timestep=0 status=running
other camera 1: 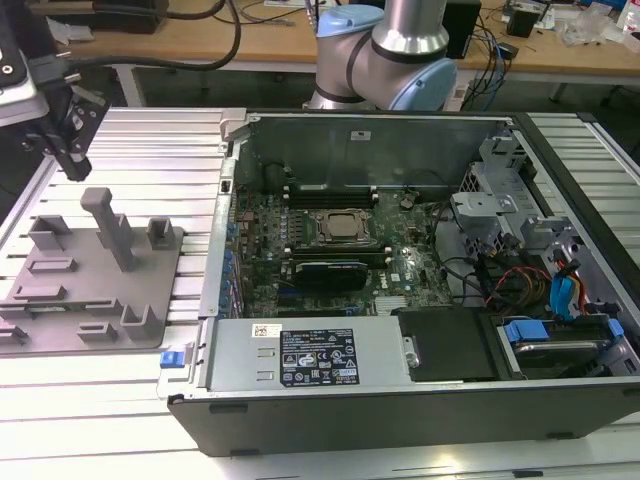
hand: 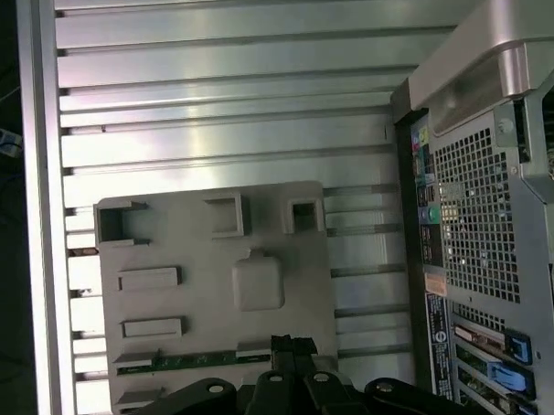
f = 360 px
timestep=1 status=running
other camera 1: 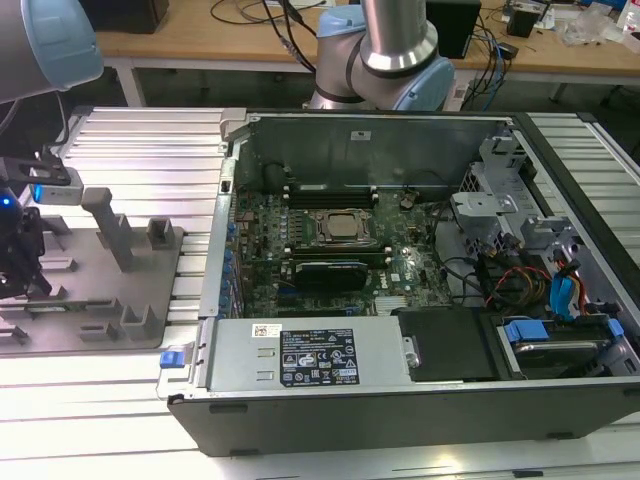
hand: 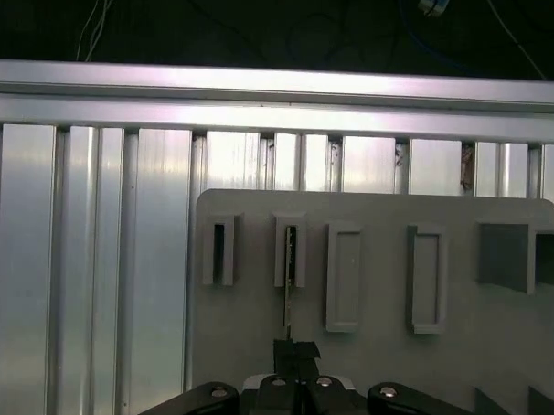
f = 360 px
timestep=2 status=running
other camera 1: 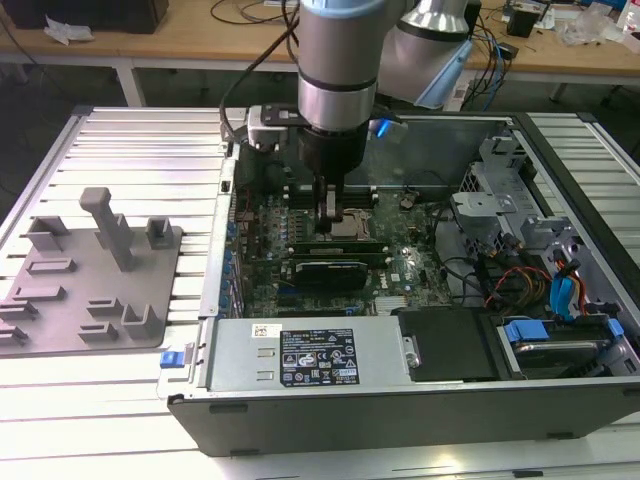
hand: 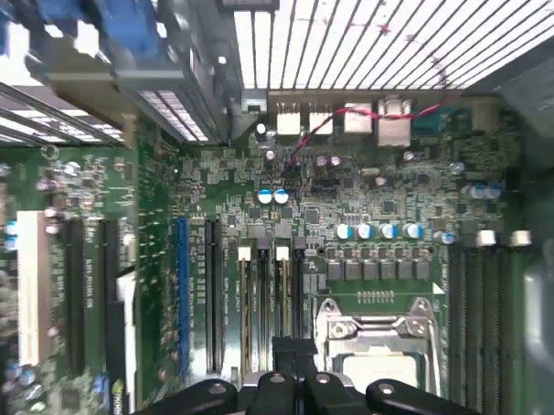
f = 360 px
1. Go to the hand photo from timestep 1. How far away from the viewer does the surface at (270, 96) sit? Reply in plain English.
The distance between the lens and the surface at (270, 96) is 21.4 cm.
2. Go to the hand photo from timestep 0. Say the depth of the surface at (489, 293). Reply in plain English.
The z-distance from the camera to the surface at (489, 293) is 24.4 cm.
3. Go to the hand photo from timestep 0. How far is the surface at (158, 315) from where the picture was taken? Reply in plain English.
The distance between the lens and the surface at (158, 315) is 33.6 cm.
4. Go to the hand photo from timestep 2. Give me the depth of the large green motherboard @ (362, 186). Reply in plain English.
Measured from the camera, the large green motherboard @ (362, 186) is 21.7 cm away.
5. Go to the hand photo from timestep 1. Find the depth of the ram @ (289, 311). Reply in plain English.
Relative to the camera, the ram @ (289, 311) sits at a depth of 19.9 cm.
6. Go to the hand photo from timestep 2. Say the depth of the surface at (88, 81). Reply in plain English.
The distance from the camera to the surface at (88, 81) comes out to 10.7 cm.
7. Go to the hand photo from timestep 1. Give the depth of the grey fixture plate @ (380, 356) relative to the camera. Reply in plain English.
The estimated depth of the grey fixture plate @ (380, 356) from the camera is 20.4 cm.
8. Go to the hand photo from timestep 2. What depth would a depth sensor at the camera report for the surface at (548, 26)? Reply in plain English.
The z-distance from the camera to the surface at (548, 26) is 12.3 cm.
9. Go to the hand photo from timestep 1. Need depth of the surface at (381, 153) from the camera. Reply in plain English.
Relative to the camera, the surface at (381, 153) sits at a depth of 21.4 cm.
